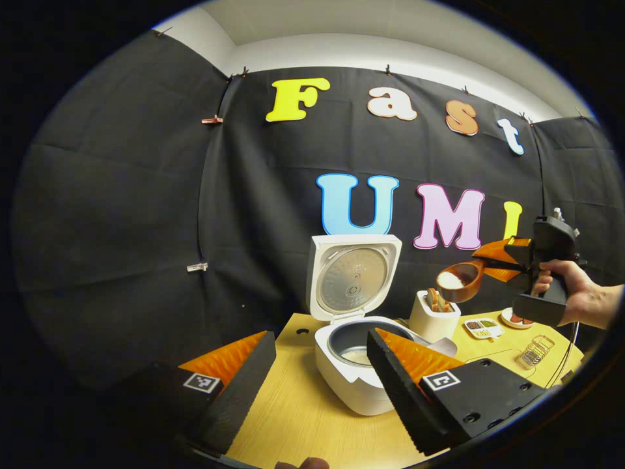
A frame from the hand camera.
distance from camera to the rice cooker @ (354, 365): 32.9 centimetres.
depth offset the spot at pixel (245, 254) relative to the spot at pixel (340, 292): 35.6 centimetres.
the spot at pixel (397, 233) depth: 78.4 centimetres.
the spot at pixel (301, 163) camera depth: 80.1 centimetres.
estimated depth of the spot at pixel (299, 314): 83.7 centimetres.
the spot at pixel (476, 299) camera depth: 73.3 centimetres.
